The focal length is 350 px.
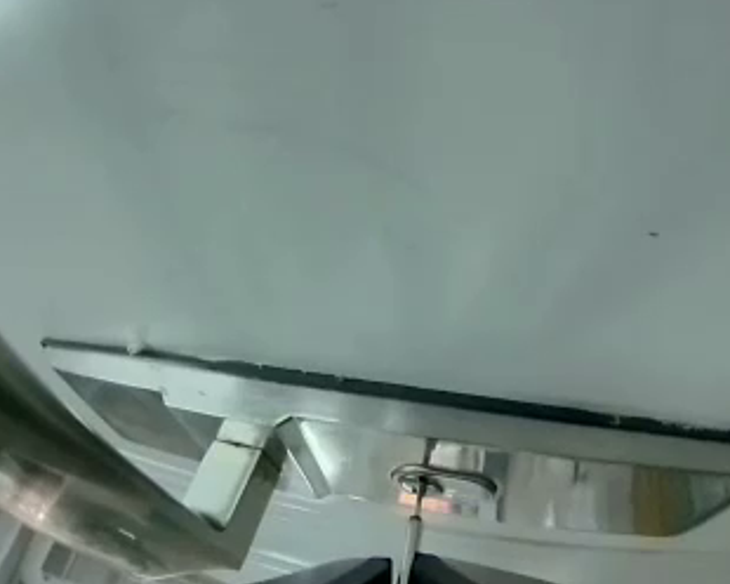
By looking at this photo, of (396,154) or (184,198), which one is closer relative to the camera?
(396,154)

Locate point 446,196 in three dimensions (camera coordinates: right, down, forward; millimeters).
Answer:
(16, -20, 74)

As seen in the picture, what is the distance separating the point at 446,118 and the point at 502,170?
0.047ft

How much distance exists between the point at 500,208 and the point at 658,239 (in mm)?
34

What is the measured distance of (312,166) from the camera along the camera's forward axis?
8.0 centimetres

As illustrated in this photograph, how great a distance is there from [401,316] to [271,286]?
0.126 feet

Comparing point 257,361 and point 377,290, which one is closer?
point 377,290

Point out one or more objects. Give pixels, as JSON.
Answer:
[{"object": "key", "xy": [406, 566]}, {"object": "door lock", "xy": [443, 486]}]

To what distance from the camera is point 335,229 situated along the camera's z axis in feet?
0.286

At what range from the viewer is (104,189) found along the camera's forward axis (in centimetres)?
10.0

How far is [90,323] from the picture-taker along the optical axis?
14.6cm

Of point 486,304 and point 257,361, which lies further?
point 257,361

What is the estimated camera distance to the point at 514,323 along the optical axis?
0.099 m

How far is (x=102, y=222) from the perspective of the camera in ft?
0.355

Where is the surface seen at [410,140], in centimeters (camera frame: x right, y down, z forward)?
(0.8, -2.9, 6.9)

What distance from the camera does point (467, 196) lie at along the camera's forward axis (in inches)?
2.84

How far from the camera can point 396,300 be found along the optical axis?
0.096 m
